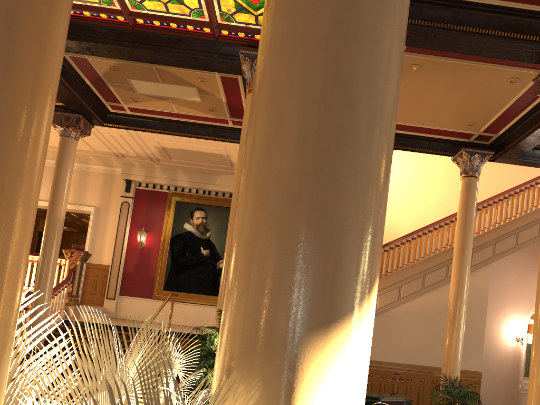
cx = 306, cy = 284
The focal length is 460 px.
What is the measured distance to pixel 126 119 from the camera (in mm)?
10210

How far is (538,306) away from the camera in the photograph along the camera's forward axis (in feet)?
19.6

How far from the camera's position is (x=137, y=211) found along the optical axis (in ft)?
47.9

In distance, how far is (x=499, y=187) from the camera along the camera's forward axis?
1548cm

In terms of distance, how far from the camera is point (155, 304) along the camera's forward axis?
14.4 metres

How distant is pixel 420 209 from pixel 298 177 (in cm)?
1505

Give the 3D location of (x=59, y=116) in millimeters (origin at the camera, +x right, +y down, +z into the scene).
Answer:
(-5220, -3518, 9605)

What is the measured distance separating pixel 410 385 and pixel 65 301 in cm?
839

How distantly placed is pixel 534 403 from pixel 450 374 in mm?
3163

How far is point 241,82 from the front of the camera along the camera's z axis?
8.18 meters

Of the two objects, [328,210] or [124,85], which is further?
[124,85]

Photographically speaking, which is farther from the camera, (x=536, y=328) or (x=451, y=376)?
(x=451, y=376)

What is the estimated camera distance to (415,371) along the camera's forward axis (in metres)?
11.1

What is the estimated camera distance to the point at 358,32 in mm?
947

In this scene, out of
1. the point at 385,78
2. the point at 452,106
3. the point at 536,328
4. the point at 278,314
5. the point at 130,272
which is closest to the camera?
the point at 278,314

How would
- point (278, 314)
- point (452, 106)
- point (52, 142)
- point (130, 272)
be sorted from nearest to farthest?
point (278, 314)
point (452, 106)
point (52, 142)
point (130, 272)

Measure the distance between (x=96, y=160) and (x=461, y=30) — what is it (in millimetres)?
11988

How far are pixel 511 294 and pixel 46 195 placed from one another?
15.5 m

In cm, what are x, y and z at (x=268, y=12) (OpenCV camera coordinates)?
(-9, -61, 103)

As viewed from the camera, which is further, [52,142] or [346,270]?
[52,142]

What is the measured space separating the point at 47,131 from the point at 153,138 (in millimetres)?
11750

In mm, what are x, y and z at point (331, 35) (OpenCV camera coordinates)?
(45, -508, 937)

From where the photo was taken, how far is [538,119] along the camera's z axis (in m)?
7.99
